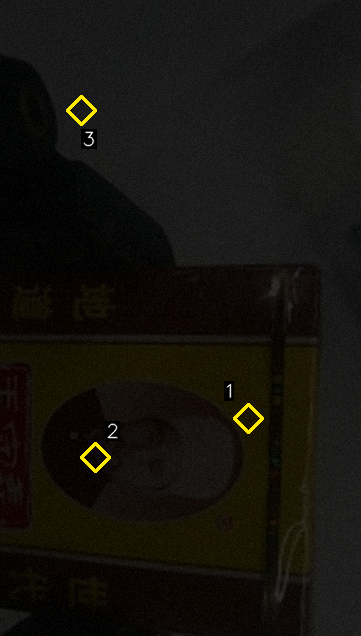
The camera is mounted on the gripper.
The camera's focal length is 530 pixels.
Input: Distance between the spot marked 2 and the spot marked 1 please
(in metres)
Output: about 0.026 metres
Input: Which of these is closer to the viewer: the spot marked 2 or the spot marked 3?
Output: the spot marked 2
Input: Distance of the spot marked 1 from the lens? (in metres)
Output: about 0.080 metres
